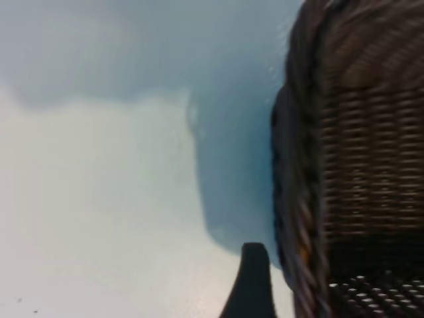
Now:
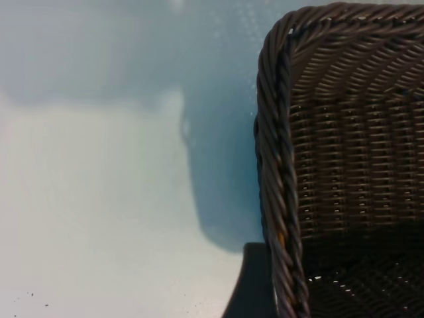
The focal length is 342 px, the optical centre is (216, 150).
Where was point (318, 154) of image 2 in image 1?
[341, 149]
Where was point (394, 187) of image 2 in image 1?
[419, 187]
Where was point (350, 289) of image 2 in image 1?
[368, 300]
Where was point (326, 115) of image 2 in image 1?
[352, 104]
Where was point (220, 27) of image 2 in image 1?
out of view
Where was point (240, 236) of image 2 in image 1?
[247, 237]
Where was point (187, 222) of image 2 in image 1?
[190, 222]
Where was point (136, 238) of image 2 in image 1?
[131, 240]
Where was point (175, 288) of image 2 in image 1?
[175, 294]
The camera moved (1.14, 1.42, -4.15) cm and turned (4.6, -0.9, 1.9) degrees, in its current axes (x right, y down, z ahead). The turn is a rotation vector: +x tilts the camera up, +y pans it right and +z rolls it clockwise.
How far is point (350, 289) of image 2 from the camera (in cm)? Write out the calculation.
Same point in image 1: (368, 300)
Lens distortion: small
Without the rotation = (368, 300) rotated by (-4.6, 0.9, -1.9) degrees = (386, 330)
Parallax in y = 330 − 289 = 41 px
Pixels from centre = 330 − 150 = 180 px
Depth = (focal length × move down − pixels from centre × move ahead) ÷ parallax = (342 × 1.42 − 180 × (-4.15)) ÷ 41 = (485.64 − (-747)) ÷ 41 = 1232.64 ÷ 41 = 30.1 cm
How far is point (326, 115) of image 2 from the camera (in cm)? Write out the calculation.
Same point in image 1: (352, 104)
Lens distortion: small
Without the rotation = (352, 104) rotated by (-4.6, 0.9, -1.9) degrees = (356, 127)
Parallax in x = 356 − 326 = 30 px
Pixels from centre = 356 − 216 = 140 px
Depth = (focal length × move right − pixels from centre × move ahead) ÷ parallax = (342 × 1.14 − 140 × (-4.15)) ÷ 30 = (389.88 − (-581)) ÷ 30 = 970.88 ÷ 30 = 32.4 cm
